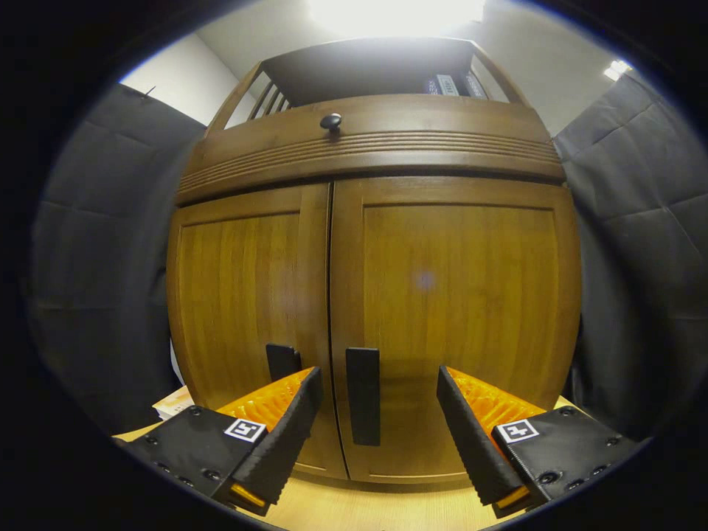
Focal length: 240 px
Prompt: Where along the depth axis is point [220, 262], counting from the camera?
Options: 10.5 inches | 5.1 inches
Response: 10.5 inches

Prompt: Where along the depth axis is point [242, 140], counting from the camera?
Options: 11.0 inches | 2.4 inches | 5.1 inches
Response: 11.0 inches

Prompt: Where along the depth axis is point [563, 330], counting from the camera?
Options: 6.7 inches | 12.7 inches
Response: 6.7 inches

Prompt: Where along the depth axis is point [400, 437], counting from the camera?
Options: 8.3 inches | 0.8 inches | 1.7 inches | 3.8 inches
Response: 8.3 inches

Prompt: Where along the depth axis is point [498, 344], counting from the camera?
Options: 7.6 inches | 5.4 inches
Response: 7.6 inches

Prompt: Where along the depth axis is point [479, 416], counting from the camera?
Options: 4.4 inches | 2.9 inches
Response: 2.9 inches

